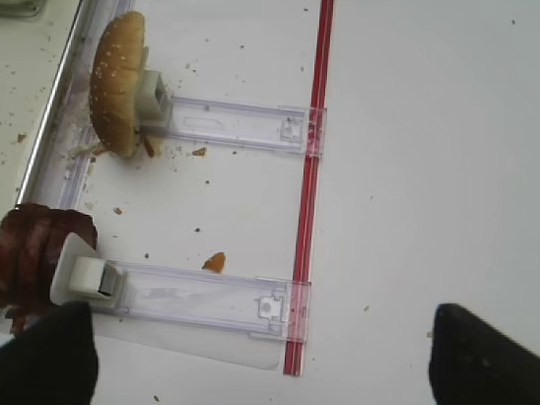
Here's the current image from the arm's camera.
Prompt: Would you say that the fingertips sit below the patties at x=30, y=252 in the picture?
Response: Yes.

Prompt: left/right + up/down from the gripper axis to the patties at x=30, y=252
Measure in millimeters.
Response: It's 123 millimeters left and 43 millimeters down in the gripper's frame.

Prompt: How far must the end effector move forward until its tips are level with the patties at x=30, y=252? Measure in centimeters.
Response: Estimated 13.2 centimeters.

